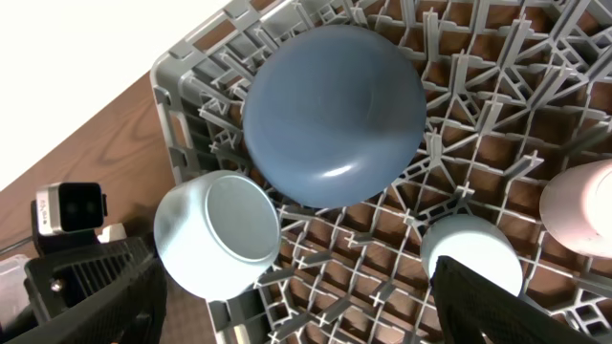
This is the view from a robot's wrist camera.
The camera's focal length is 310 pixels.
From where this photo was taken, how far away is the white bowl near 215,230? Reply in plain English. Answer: The white bowl near 215,230 has a depth from the camera of 0.239 metres.
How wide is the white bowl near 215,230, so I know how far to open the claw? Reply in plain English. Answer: The white bowl near 215,230 has a width of 0.108 metres.
